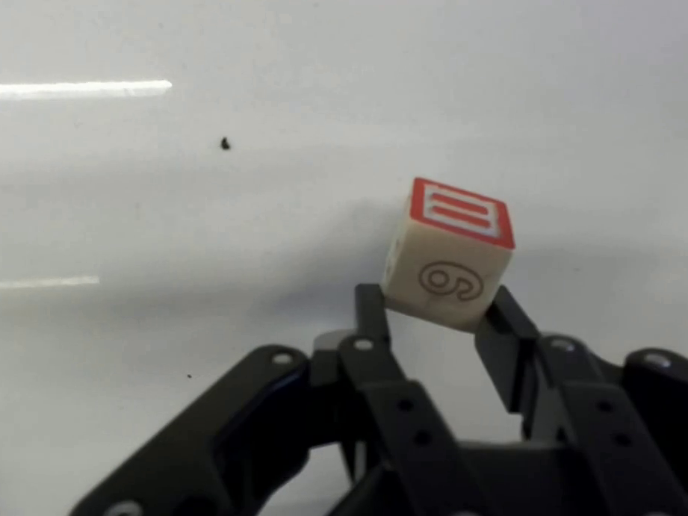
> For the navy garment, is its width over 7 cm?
I don't see any navy garment in this image.
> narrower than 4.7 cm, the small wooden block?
Yes
